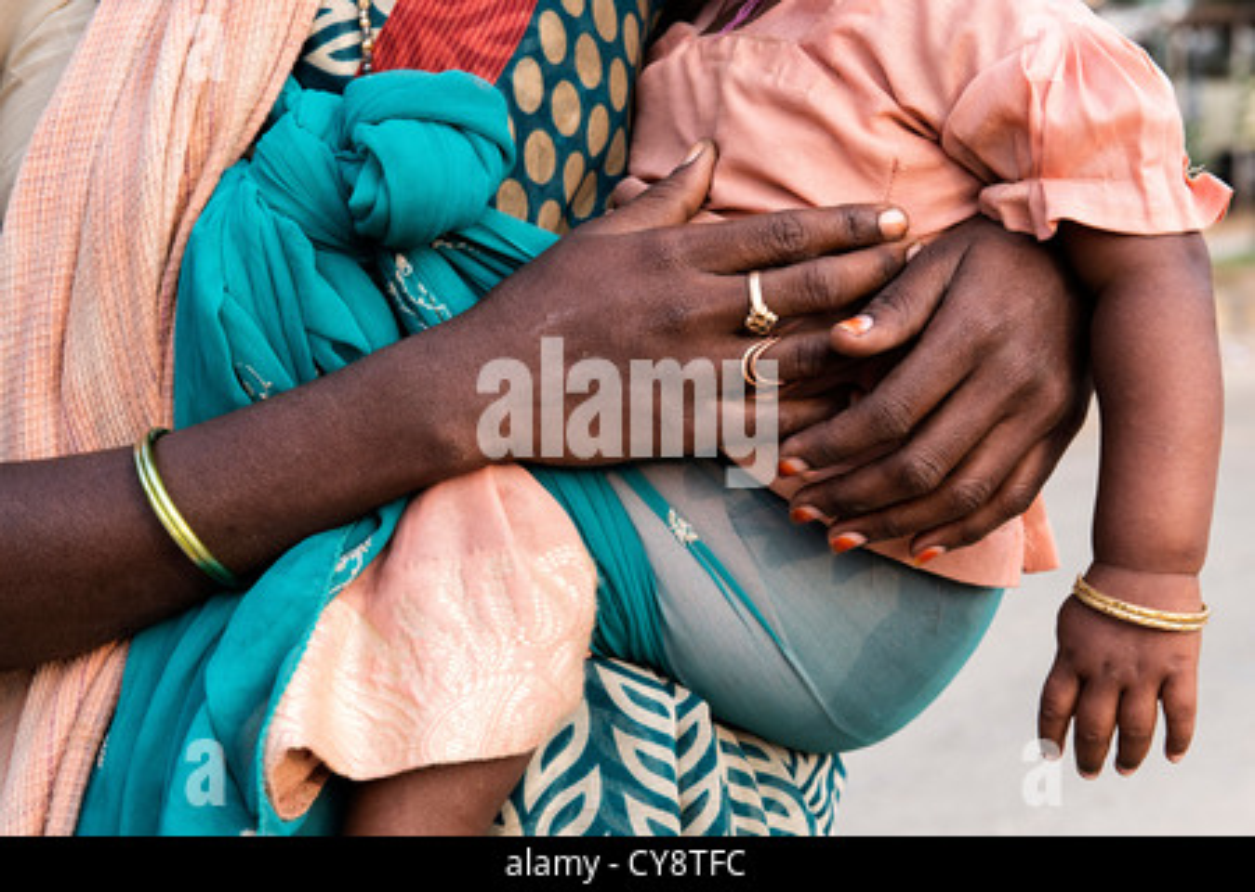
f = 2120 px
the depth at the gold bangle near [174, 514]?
The gold bangle near [174, 514] is at a depth of 79.9 centimetres.

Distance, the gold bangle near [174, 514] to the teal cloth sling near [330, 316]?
The estimated distance from the teal cloth sling near [330, 316] to the gold bangle near [174, 514] is 9.6 centimetres.

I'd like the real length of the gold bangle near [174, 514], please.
The span of the gold bangle near [174, 514] along its longest direction is 6.4 centimetres.

